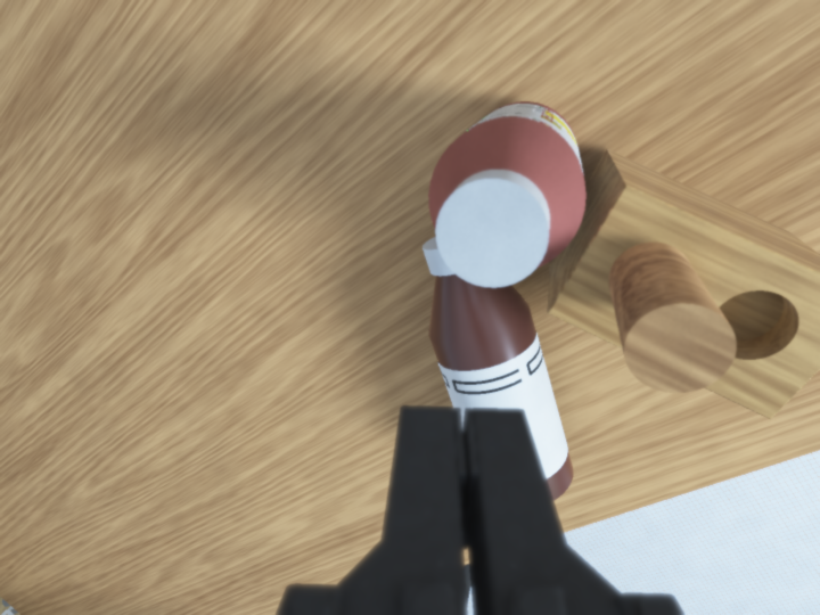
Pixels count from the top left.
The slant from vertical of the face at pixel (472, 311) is 64 deg.
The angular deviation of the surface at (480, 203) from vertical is 90 deg.
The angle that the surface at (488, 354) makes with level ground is 14 deg.
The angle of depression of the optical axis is 61 deg.
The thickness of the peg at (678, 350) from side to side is 2.6 cm.
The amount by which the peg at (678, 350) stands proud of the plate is 5.0 cm.
